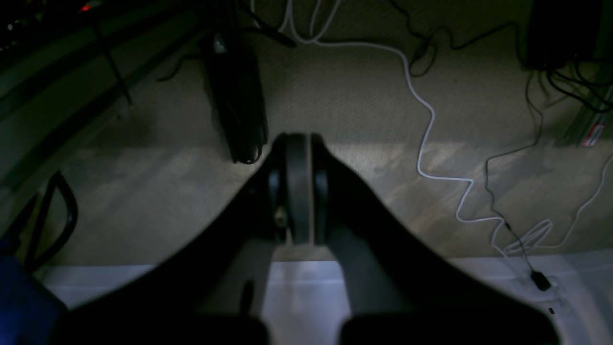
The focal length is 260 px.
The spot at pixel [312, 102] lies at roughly 0.68 meters from the camera.
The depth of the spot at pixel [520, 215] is 1.05 meters.
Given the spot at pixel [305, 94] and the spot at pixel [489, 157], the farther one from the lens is the spot at pixel [489, 157].
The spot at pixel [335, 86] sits 0.66 meters from the camera.
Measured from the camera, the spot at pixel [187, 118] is 0.70 meters away.
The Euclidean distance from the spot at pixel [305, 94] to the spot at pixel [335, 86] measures 0.08 meters.
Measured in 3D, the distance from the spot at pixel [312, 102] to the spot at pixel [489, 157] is 0.61 meters.
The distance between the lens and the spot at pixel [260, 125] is 0.69 meters.
